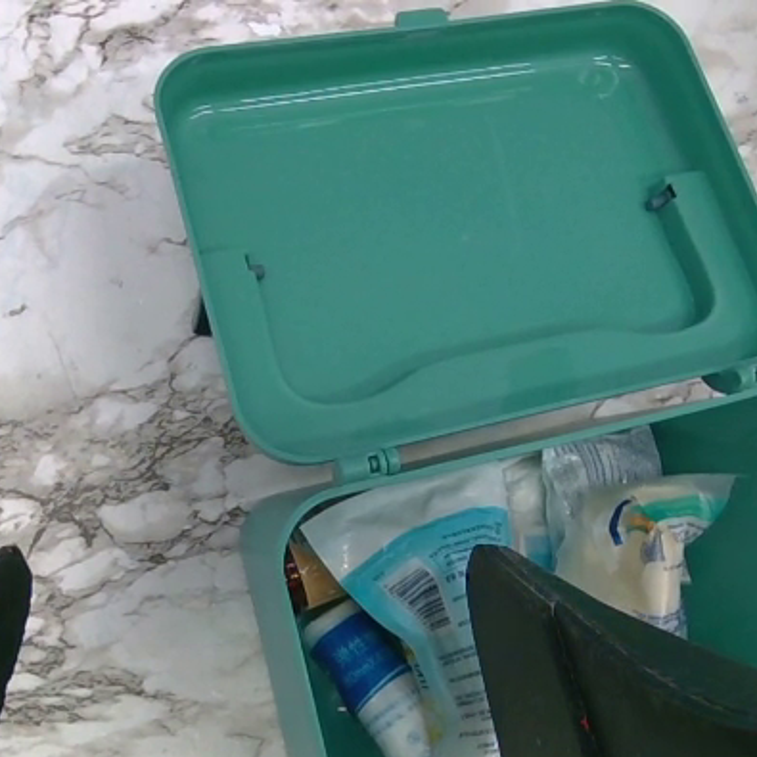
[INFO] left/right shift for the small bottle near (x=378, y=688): Right: 47mm.
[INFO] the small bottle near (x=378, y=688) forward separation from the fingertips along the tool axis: 50mm.
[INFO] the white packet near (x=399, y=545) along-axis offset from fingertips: 80mm.
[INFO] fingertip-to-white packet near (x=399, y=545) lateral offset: Right: 52mm.
